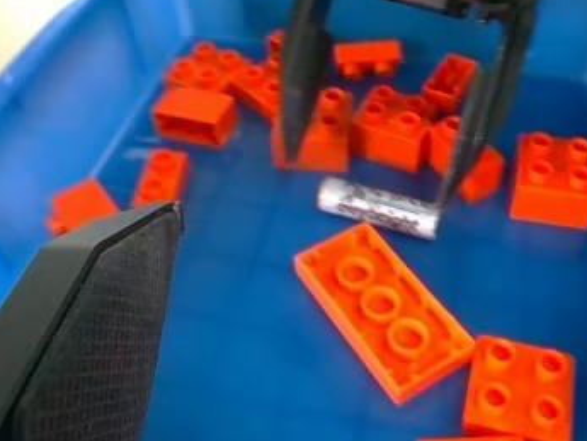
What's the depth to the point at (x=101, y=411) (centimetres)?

That's 7.4 cm.

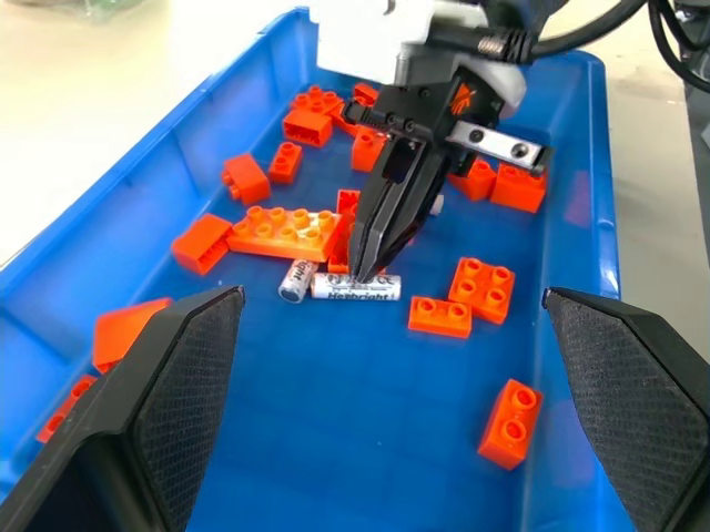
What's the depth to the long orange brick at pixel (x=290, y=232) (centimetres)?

That's 23.7 cm.

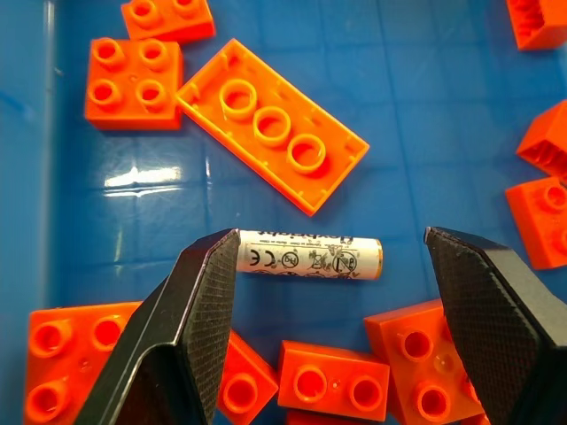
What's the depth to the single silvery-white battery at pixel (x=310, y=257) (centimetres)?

That's 11.3 cm.

